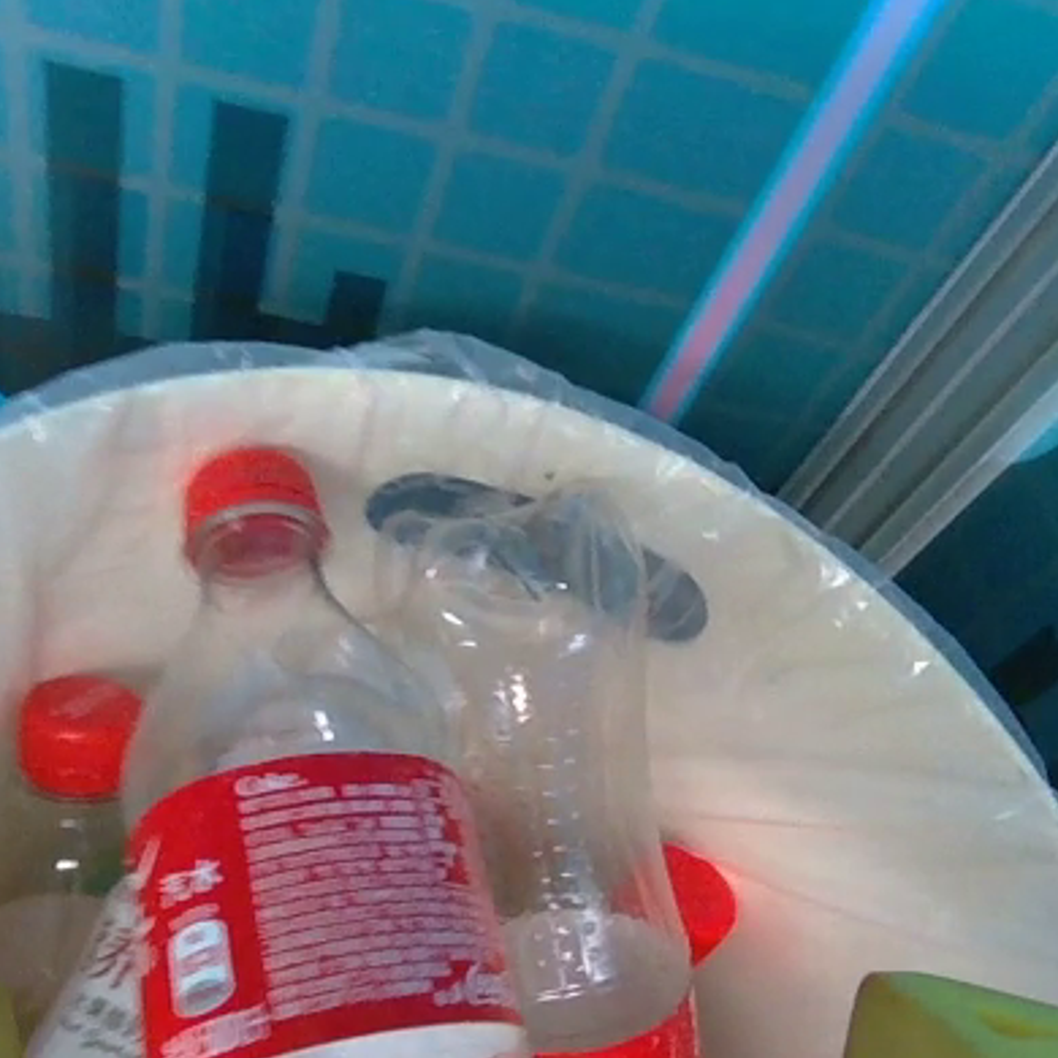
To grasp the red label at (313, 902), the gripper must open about 0.053 meters.
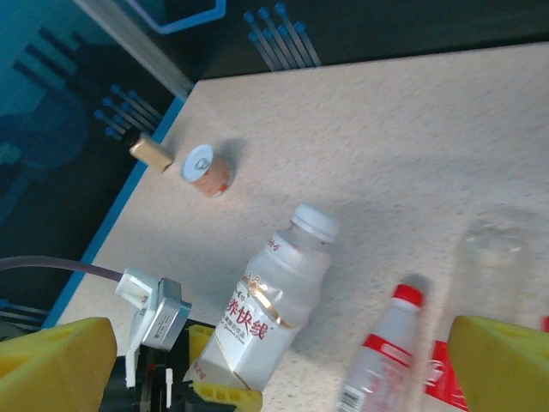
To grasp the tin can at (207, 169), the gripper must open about 0.093 meters.
